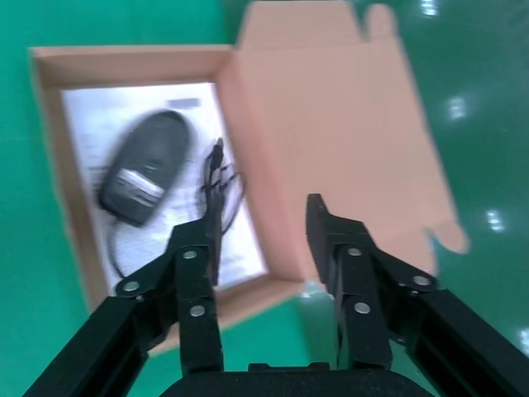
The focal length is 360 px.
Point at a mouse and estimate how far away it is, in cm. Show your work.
Pixel: (143, 165)
Edges: (115, 216), (179, 115)
Span in pixels = sqrt((179 - 115)**2 + (216 - 115)**2) = 120 px
Physical span ~ 11.5 cm
Depth = focal length * physical span / span in pixels = 360 * 11.5 / 120 = 34.5 cm
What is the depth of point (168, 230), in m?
0.347
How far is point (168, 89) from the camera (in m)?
0.381
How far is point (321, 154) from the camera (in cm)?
38.5
